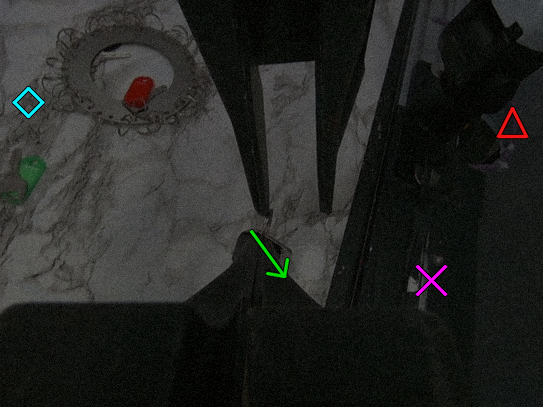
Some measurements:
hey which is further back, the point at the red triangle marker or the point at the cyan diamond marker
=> The point at the red triangle marker, it's more distant.
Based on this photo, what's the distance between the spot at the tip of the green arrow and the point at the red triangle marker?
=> Roughly 0.50 m.
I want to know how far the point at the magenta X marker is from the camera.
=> Roughly 0.34 m.
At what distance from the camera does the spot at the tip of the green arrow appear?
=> Around 0.10 m.
